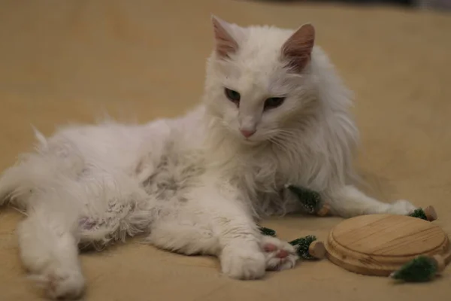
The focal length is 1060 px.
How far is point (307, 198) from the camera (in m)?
1.101
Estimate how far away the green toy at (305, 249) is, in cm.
100.1
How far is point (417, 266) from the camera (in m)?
0.929
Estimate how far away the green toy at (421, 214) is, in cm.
105.2
